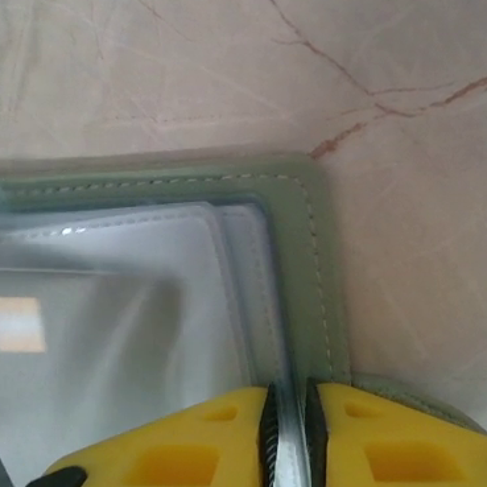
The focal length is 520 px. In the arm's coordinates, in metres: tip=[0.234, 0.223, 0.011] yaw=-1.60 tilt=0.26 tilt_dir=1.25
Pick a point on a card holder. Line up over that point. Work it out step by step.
Card holder: pixel (321, 271)
Going straight down, the gripper lands at: (291, 408)
Gap right in the image: about 0.004 m
Gap up in the image: about 0.027 m
Image right, in the arm's axes = (cos(yaw), sin(yaw)) = (cos(-1.60), sin(-1.60)) = (-0.029, -1.000)
Image up, in the arm's axes = (-sin(yaw), cos(yaw)) = (1.000, -0.029)
Move = gap right * image right + gap up * image up = 0.004 * (-0.029, -1.000) + 0.027 * (1.000, -0.029) = (0.027, -0.005) m
Target = tip + move = (0.234, 0.223) + (0.027, -0.005) = (0.261, 0.218) m
Distance to move = sqrt(0.027^2 + (-0.005)^2) = 0.027 m
Already lined up (within 0.02 m)? 0.027 >= 0.02, so no
